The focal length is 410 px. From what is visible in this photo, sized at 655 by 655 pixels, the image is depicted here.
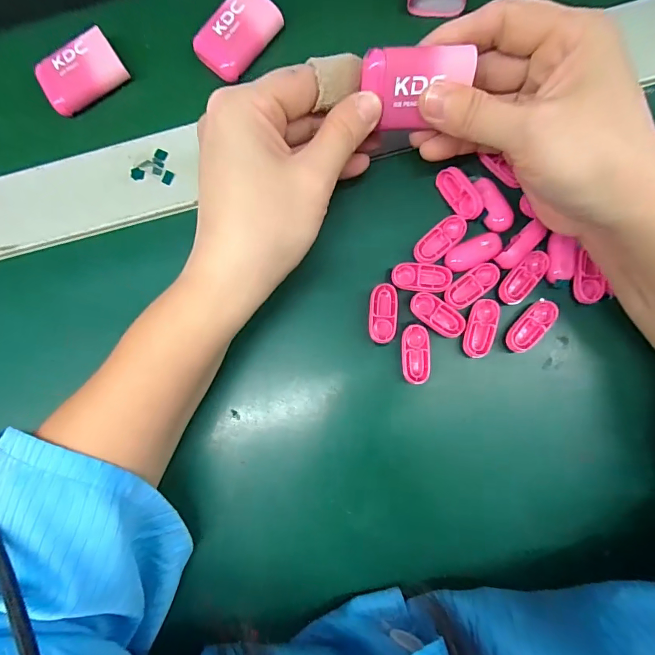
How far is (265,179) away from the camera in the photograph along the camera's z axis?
0.18 m

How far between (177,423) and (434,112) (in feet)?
0.64

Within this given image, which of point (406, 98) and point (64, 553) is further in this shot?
point (406, 98)

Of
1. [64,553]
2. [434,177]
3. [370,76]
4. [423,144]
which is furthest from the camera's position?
[434,177]

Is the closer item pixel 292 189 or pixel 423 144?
pixel 292 189

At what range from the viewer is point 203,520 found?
242mm

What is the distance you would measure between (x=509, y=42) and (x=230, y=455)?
0.26m

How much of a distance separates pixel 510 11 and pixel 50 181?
10.59 inches

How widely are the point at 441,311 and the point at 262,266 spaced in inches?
4.40

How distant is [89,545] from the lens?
0.557 ft

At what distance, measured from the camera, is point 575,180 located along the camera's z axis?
0.585 ft

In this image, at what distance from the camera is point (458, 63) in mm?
195

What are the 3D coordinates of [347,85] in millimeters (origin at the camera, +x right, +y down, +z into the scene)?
(9, -109, 196)

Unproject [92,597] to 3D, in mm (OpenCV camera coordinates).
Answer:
(-101, 116, 166)

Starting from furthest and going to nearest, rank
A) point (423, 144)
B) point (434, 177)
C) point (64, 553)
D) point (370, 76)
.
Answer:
1. point (434, 177)
2. point (423, 144)
3. point (370, 76)
4. point (64, 553)

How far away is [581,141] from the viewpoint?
6.76 inches

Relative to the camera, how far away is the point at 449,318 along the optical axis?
23.9cm

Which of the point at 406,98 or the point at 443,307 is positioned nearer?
the point at 406,98

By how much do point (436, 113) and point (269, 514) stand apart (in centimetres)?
24.5

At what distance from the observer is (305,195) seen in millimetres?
182

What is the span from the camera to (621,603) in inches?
6.78

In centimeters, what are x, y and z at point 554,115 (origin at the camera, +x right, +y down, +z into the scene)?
(9.2, -8.5, 17.3)

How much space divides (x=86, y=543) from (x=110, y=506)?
17mm
